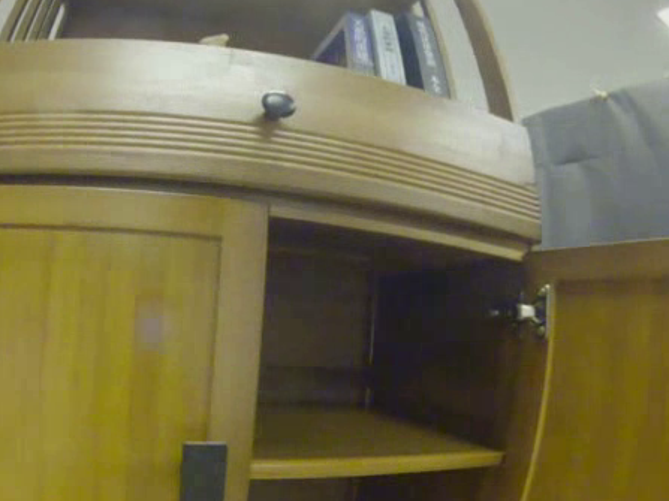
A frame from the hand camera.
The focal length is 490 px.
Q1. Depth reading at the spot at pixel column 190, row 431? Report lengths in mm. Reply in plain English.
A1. From the viewpoint of this photo, the spot at pixel column 190, row 431 is 181 millimetres away.

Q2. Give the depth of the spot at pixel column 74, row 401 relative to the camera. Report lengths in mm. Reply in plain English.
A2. Relative to the camera, the spot at pixel column 74, row 401 sits at a depth of 163 millimetres.

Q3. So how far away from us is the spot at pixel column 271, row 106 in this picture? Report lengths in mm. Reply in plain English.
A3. The range from the camera to the spot at pixel column 271, row 106 is 220 millimetres.

